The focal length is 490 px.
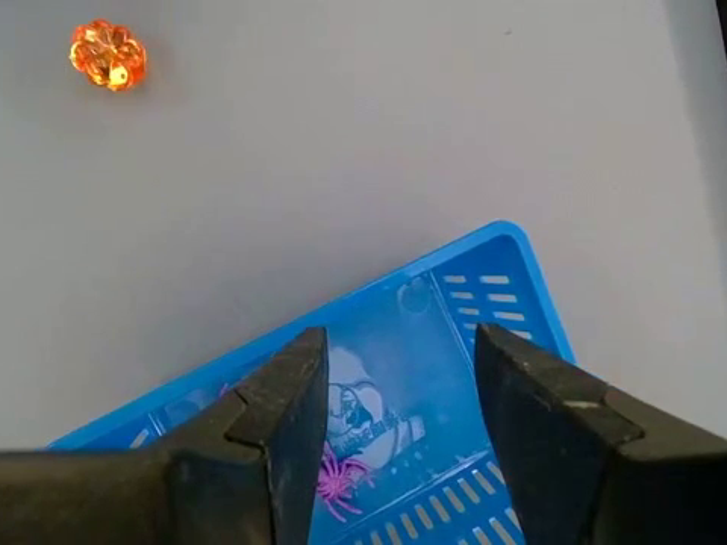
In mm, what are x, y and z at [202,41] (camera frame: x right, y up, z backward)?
(-60, 85, -179)

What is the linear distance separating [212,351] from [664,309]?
0.202 m

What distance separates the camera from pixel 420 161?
20.0 centimetres

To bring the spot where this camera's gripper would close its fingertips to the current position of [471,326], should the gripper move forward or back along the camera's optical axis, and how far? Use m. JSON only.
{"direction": "forward", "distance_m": 0.087}

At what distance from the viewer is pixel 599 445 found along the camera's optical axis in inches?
2.42

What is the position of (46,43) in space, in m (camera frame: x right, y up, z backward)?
(-0.111, 0.080, -0.168)

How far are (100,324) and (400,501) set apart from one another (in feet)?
0.453

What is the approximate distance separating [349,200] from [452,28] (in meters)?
0.082

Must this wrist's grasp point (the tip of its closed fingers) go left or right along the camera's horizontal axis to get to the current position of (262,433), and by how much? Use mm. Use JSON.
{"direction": "left", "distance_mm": 20}

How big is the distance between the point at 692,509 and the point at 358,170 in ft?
0.538

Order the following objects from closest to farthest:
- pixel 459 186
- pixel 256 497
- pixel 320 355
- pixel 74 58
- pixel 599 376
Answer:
1. pixel 256 497
2. pixel 320 355
3. pixel 74 58
4. pixel 459 186
5. pixel 599 376

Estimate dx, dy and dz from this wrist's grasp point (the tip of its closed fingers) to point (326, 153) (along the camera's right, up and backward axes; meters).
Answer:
(-0.022, 0.065, -0.082)

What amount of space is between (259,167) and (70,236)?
7.3 centimetres

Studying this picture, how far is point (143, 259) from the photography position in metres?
0.180

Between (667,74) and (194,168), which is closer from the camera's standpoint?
(194,168)

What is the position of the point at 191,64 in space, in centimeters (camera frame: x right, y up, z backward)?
(-6.3, 7.7, -17.9)

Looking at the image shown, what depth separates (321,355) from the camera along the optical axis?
91mm

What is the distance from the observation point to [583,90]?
0.214 m

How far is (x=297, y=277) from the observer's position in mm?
192

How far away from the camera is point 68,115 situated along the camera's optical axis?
0.171m

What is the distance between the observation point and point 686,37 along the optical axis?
224mm

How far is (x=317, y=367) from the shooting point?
3.37 inches

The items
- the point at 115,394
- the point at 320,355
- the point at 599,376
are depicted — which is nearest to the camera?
the point at 320,355

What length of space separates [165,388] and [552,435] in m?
0.099

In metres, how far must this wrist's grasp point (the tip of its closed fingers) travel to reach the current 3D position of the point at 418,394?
0.102

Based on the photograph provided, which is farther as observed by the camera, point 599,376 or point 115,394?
point 599,376

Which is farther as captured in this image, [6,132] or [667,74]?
[667,74]
